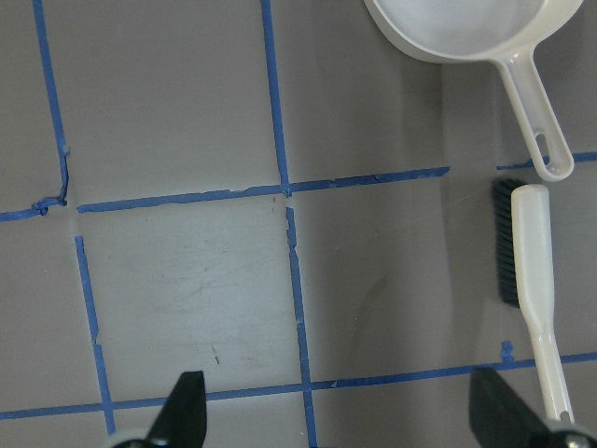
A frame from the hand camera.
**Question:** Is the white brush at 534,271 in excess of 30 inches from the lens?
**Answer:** no

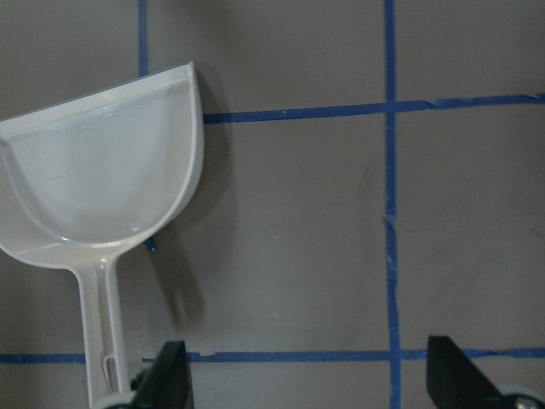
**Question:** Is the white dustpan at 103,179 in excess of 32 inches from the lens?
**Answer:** no

